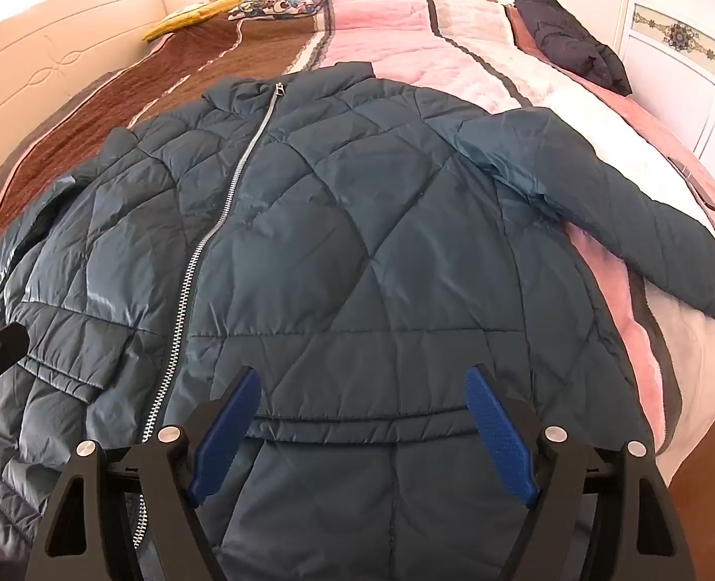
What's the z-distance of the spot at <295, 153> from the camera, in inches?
It's 9.7 inches away.

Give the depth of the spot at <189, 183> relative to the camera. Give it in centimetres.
Around 24.0 centimetres.

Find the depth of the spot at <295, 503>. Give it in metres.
The depth is 0.104 metres.

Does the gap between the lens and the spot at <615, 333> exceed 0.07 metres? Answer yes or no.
Yes

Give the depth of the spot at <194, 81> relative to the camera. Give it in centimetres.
51.4 centimetres.

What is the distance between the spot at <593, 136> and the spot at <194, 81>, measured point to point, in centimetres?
About 77.7 centimetres, straight-line.

